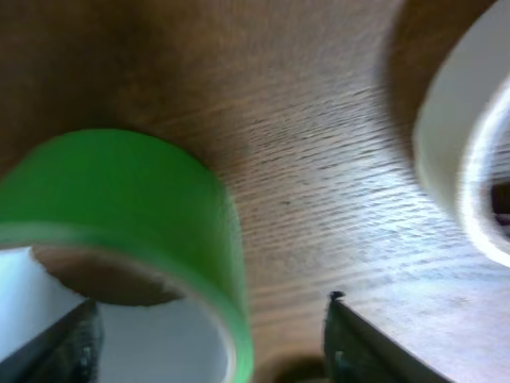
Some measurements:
Q1. Across and up/down, how far is the tape roll at (108, 192) from where the TCP is pointing? Answer in a sentence.
A1. You point straight at the tape roll at (108, 192) after moving 2.4 cm to the left and 3.8 cm up.

